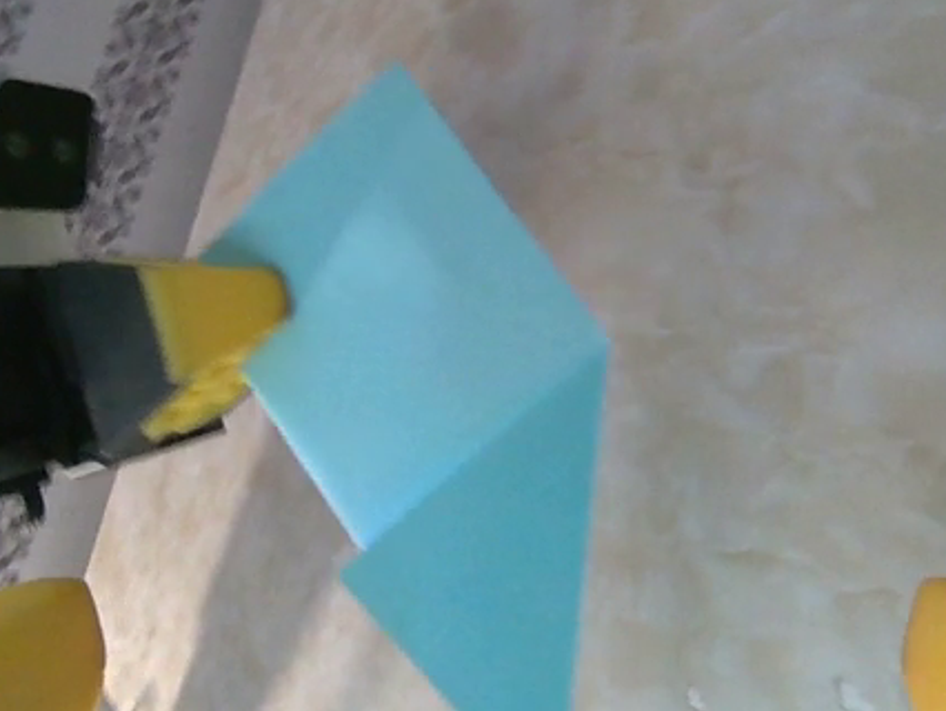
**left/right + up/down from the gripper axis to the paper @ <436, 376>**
left: 1.8 centimeters, then down: 5.3 centimeters

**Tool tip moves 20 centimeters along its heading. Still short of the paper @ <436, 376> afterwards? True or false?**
false

